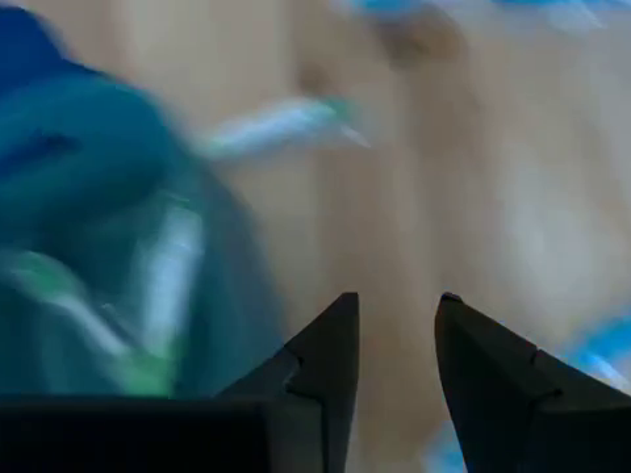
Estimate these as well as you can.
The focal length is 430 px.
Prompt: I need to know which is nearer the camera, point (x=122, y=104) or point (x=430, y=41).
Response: point (x=122, y=104)

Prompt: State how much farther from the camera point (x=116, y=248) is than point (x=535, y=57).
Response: 3.4 centimeters

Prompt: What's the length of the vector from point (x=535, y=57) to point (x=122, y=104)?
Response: 16.8 centimeters

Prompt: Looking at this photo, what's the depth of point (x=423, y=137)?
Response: 18.9 centimeters

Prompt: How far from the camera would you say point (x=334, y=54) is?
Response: 20.6 centimeters

